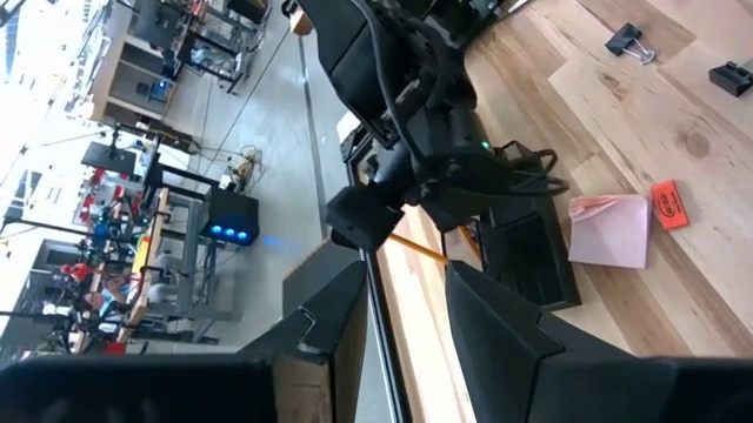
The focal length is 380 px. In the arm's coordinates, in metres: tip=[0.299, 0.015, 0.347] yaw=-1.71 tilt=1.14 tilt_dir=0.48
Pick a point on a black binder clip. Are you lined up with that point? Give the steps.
Black binder clip: at (731, 76)
Where the gripper would land, going straight down: (747, 366)
Gap right in the picture: about 0.080 m (as if seen from straight overhead; perspective puts the point's pixel left of the landing spot)
Gap up in the picture: about 0.249 m
Picture right, in the arm's axes = (cos(yaw), sin(yaw)) = (cos(-1.71), sin(-1.71)) = (-0.139, -0.990)
Picture up, in the arm's axes = (-sin(yaw), cos(yaw)) = (0.990, -0.139)
Move = gap right * picture right + gap up * picture up = 0.080 * (-0.139, -0.990) + 0.249 * (0.990, -0.139) = (0.235, -0.114) m
Target = tip + move = (0.299, 0.015) + (0.235, -0.114) = (0.534, -0.099) m
Length of the move = sqrt(0.235^2 + (-0.114)^2) = 0.261 m
Lined up (within 0.02 m)? 0.261 >= 0.02, so no
